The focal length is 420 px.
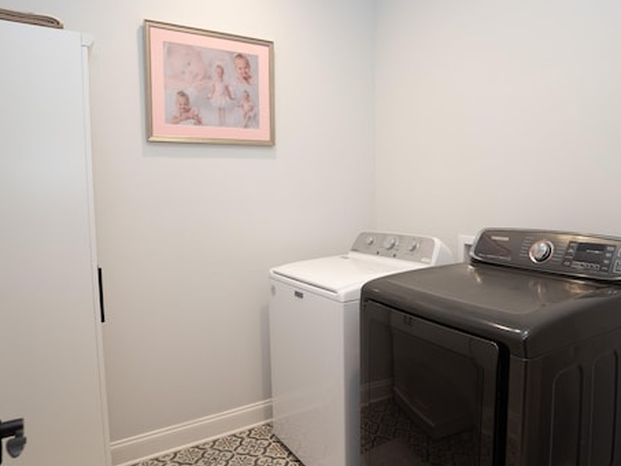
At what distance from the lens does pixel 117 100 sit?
1857mm

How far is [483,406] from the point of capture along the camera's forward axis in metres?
1.01

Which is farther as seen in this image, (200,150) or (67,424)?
(200,150)

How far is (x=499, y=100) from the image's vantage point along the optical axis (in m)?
1.77

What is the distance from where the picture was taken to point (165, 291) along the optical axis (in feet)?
6.64

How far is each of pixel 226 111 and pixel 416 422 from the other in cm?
160

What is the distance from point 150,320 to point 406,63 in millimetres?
1851

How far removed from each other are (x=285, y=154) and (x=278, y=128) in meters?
0.14

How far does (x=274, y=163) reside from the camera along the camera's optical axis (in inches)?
87.4

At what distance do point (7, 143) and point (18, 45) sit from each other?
30 centimetres

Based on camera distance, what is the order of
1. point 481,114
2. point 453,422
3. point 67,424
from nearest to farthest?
point 453,422 < point 67,424 < point 481,114

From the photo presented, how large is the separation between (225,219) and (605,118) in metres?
1.67

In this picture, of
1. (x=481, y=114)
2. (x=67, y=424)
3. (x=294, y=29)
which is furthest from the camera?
(x=294, y=29)

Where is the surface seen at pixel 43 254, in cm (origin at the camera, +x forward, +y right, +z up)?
(139, -85, -7)

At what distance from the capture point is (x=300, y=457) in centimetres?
192

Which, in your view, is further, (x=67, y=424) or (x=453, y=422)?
(x=67, y=424)

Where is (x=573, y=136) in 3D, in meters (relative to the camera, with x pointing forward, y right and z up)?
(1.51, 0.99, 0.37)

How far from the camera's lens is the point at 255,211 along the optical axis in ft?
7.19

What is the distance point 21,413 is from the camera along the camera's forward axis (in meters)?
1.41

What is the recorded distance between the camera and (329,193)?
2387 mm

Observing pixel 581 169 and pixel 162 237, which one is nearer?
pixel 581 169

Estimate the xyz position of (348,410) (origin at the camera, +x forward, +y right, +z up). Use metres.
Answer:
(1.59, 0.15, -0.67)

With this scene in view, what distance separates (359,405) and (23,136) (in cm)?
144
